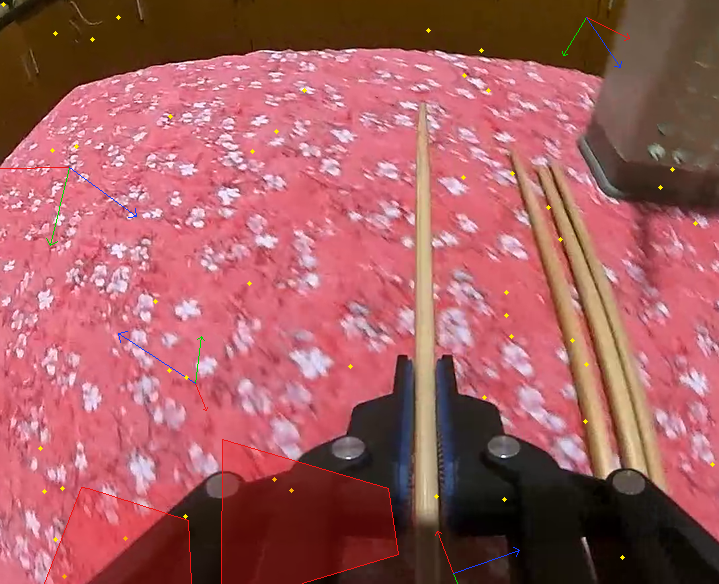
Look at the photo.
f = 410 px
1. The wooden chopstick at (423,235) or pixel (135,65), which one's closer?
The wooden chopstick at (423,235) is in front.
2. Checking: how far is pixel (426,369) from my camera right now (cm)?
Close to 11.5 cm.
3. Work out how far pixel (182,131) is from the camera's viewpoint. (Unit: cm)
22.1 cm or so.
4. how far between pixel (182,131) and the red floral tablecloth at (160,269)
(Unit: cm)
Looks like 11.0 cm.
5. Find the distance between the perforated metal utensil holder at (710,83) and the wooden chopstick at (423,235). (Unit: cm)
roughly 14.7 cm
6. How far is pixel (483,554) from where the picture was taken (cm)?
9.3 cm from the camera.
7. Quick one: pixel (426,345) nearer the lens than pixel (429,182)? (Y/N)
Y
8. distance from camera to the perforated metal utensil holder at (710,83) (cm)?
Around 10.7 cm.
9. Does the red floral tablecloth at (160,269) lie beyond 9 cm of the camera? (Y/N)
Y
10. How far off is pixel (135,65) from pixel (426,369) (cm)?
Roughly 157.9 cm in a straight line.
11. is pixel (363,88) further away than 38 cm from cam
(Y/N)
N
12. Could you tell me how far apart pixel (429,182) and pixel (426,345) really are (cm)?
Estimated: 8.4 cm.
